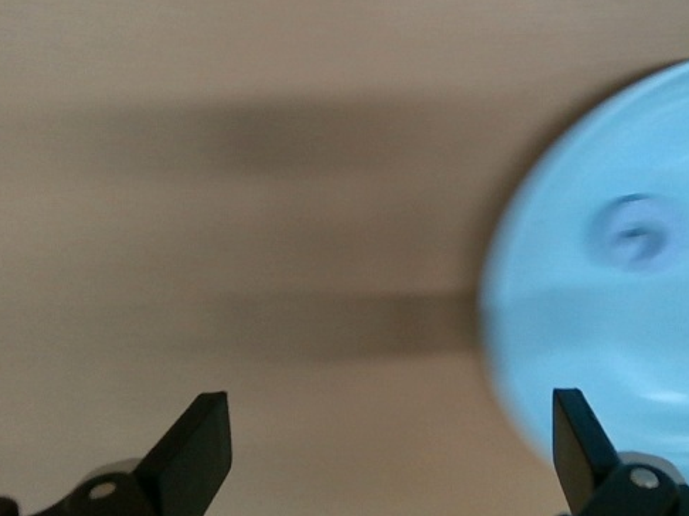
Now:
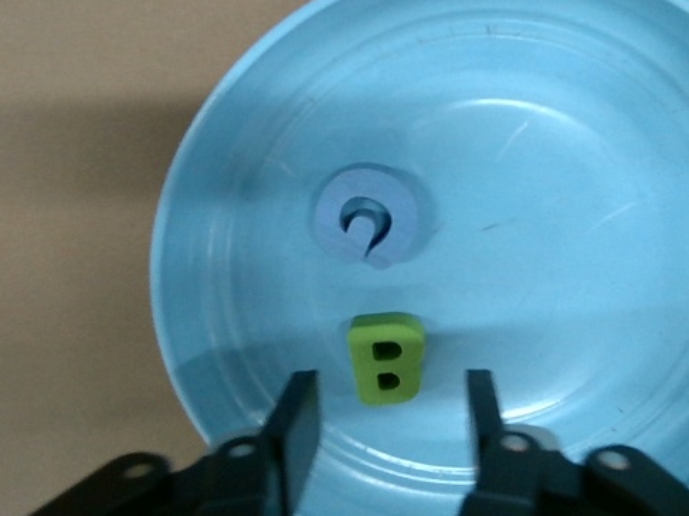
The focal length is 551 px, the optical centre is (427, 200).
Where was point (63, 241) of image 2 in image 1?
[398, 249]
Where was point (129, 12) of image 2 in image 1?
[473, 81]
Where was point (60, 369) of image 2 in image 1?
[380, 346]
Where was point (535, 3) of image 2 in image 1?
out of view
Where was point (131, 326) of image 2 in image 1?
[438, 315]
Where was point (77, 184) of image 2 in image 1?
[415, 207]
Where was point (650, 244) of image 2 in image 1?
out of view
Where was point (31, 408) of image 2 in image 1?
[354, 376]
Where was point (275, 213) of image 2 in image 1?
[566, 231]
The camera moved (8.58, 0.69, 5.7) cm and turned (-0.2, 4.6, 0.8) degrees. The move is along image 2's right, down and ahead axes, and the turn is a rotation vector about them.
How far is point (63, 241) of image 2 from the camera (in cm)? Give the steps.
In image 1: (398, 249)
Lens distortion: small
Corrected for the turn = (398, 249) rotated by (0.2, -4.6, -0.8) degrees = (354, 248)
Disparity in x = 354 - 63 = 291 px
Pixels from centre = 354 - 427 = -73 px
Depth = (focal length * move right - pixels from centre * move ahead) / disparity = (551 * 8.58 - (-73) * 5.7) / 291 = (4727.58 - (-416.1)) / 291 = 5143.68 / 291 = 17.7 cm
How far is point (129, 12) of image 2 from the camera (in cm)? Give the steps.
In image 1: (473, 81)
Lens distortion: small
Corrected for the turn = (473, 81) rotated by (0.2, -4.6, -0.8) degrees = (427, 79)
Disparity in x = 427 - 129 = 298 px
Pixels from centre = 427 - 427 = 0 px
Depth = (focal length * move right - pixels from centre * move ahead) / disparity = (551 * 8.58 - 0 * 5.7) / 298 = (4727.58 - 0) / 298 = 4727.58 / 298 = 15.9 cm
